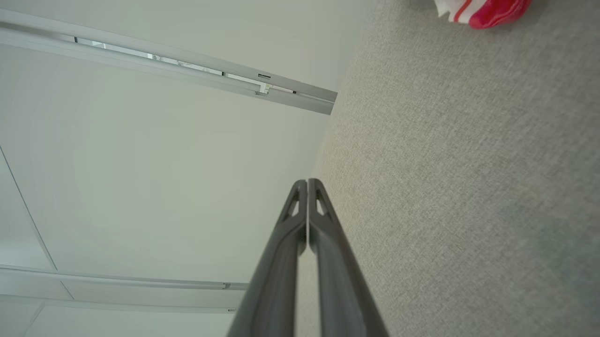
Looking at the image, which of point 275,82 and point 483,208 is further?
point 275,82

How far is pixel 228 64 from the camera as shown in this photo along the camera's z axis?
63.0cm

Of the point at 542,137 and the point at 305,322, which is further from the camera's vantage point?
the point at 305,322

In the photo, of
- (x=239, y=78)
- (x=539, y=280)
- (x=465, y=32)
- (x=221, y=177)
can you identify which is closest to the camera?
(x=539, y=280)

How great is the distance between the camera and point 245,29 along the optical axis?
1.936 feet

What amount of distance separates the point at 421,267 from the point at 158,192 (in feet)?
2.887

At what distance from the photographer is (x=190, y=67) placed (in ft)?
2.025

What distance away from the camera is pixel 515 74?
0.125 meters

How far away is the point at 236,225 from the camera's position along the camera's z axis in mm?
961

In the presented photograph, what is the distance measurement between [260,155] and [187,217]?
0.402 meters

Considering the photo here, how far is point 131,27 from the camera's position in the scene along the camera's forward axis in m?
0.554

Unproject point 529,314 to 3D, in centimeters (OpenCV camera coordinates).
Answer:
(11.1, 7.0, 10.6)

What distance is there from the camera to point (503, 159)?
0.414 ft

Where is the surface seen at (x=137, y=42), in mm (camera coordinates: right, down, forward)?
(-413, -322, 568)

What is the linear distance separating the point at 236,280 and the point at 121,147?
2.685 feet

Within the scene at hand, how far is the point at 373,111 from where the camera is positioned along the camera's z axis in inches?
10.22

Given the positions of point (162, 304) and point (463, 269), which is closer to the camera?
point (463, 269)

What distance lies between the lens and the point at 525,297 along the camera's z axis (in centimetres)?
10.8

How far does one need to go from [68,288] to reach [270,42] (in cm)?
141.9

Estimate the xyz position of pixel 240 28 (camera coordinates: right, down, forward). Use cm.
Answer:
(-15.3, -36.4, 58.8)

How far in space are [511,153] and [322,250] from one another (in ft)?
0.410

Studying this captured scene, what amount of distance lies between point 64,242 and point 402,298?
1.260m

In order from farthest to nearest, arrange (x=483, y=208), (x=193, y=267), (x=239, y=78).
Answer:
1. (x=193, y=267)
2. (x=239, y=78)
3. (x=483, y=208)
